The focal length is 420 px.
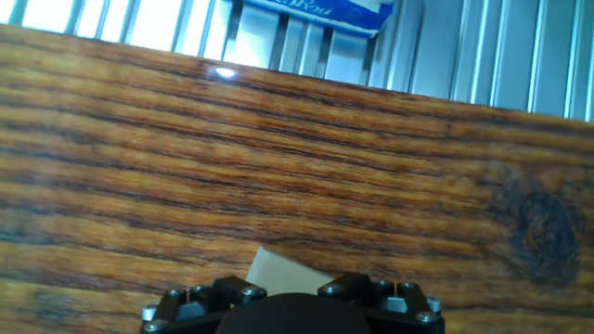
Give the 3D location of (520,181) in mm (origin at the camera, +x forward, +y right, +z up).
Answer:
(383, 200, -16)

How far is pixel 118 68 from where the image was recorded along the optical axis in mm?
332

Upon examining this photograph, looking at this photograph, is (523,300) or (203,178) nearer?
(203,178)

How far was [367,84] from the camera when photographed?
0.369 m

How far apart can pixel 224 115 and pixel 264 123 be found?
0.034 metres

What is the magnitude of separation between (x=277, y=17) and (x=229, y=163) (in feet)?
0.438

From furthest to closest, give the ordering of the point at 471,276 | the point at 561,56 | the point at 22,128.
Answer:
the point at 561,56
the point at 471,276
the point at 22,128

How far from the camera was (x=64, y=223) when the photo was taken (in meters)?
0.314

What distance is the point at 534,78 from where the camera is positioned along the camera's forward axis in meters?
0.399

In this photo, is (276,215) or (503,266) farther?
(503,266)

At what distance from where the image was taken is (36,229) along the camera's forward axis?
1.018 ft

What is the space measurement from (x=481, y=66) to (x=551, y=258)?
7.31 inches

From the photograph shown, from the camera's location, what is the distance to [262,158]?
13.56 inches

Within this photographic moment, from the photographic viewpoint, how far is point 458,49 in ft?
1.276

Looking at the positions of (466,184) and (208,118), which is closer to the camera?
(208,118)

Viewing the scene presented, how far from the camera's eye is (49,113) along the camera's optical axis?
320 millimetres

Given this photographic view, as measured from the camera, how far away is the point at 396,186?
0.362 m

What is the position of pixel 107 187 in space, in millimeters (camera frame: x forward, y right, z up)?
(322, -147, -19)

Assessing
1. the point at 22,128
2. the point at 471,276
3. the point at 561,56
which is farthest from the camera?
the point at 561,56

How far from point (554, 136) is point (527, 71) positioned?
6.6cm

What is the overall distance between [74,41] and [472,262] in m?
0.375

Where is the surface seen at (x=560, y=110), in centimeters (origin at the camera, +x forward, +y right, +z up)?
(39.9, 24.7, 5.0)

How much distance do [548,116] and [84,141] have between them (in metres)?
0.405
